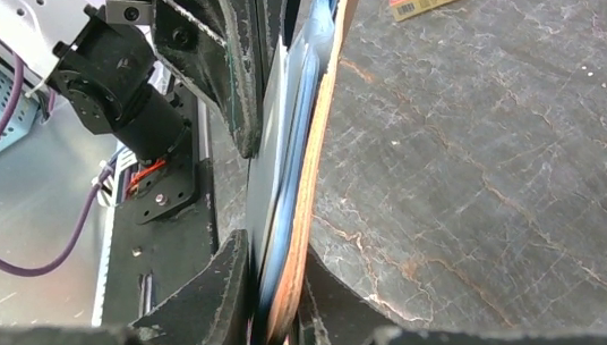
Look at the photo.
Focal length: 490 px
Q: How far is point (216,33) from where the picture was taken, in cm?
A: 17.3 cm
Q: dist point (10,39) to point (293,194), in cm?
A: 38.6 cm
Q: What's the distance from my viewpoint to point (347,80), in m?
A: 0.446 m
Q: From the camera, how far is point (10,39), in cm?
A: 38.3 cm
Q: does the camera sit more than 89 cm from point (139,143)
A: No
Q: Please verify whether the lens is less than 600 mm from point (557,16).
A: Yes
